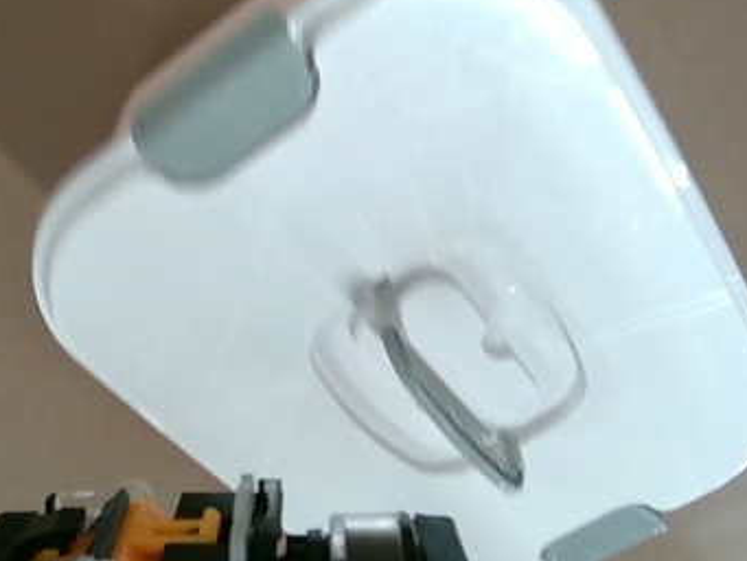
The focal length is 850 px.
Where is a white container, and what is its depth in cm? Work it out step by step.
Location: (393, 253)
Endpoints: (191, 453), (659, 117)
Size in the image = sqrt((659 - 191)^2 + (453 - 117)^2) = 576 px
Physical size ≈ 23.7 cm
Depth = focal length * physical size / size in the image = 850 * 23.7 / 576 = 35.0 cm
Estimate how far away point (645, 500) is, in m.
0.428
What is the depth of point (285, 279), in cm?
33.3
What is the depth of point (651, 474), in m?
0.417
